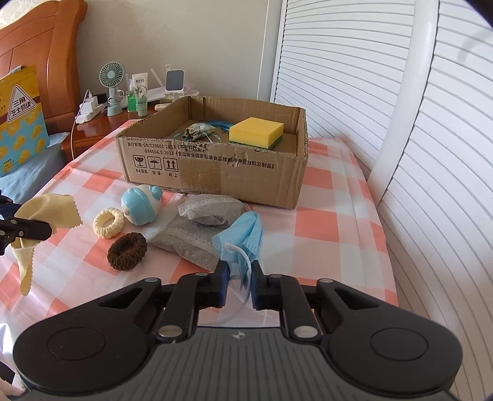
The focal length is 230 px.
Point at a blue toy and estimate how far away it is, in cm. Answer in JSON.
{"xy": [140, 204], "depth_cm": 23.1}
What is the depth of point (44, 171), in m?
0.494
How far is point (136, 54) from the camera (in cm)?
73.3
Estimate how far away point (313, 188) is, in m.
0.329
